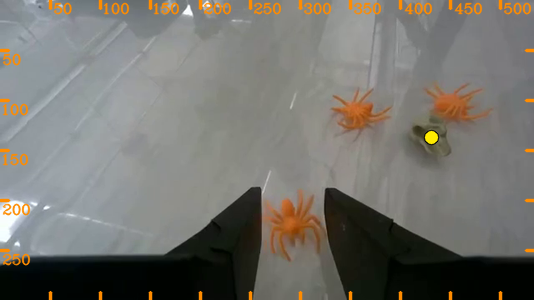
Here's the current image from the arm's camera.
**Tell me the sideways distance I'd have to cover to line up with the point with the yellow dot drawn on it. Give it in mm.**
69 millimetres to the right, more or less.

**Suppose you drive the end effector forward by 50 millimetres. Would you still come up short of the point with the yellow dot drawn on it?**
No.

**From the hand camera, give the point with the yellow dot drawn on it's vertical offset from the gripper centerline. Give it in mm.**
You need 18 millimetres up.

